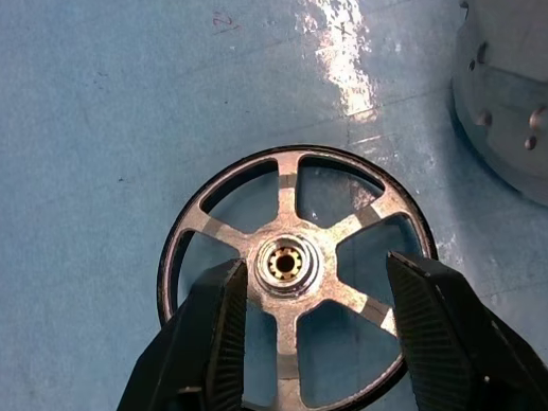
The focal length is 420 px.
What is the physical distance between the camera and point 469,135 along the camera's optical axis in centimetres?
13.4

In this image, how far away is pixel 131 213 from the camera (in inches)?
6.75

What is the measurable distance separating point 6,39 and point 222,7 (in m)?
0.109

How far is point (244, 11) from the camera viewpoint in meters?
0.168

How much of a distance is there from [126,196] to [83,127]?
38mm

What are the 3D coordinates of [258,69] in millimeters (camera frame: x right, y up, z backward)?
(-6, 53, -164)

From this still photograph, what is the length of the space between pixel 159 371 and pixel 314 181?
0.323 feet

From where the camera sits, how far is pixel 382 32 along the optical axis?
0.505 ft

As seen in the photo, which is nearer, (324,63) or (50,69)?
(324,63)

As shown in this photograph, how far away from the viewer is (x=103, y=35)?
184 millimetres

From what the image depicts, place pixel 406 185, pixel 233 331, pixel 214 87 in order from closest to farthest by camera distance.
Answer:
1. pixel 233 331
2. pixel 406 185
3. pixel 214 87

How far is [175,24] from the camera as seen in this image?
174mm

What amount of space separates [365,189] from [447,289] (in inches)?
2.89

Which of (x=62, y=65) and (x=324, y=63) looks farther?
(x=62, y=65)

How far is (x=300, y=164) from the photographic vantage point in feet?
0.481

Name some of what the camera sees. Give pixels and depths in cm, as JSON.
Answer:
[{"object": "spoked rotor", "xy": [297, 279], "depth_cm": 12.5}]

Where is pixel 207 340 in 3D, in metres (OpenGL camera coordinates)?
(-0.011, -0.023, -0.070)

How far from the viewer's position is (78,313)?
0.575ft
